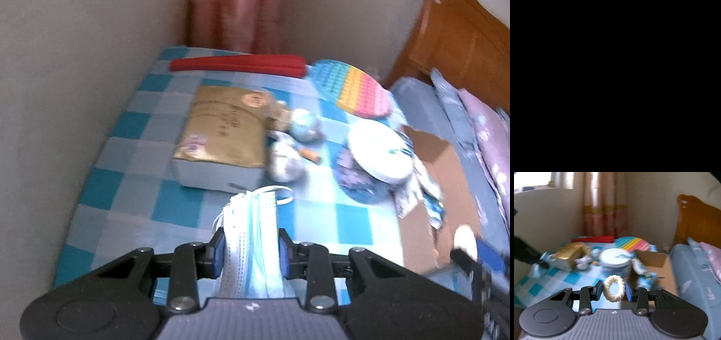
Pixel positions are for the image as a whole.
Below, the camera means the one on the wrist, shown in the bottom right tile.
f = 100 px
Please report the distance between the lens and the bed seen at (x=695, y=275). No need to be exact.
50 centimeters
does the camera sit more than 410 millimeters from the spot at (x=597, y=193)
Yes
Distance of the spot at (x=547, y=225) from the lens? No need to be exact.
40 centimeters
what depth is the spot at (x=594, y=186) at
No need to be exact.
50 centimeters
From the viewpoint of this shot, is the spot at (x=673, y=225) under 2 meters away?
Yes
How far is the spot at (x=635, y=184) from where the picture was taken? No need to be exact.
87 centimeters
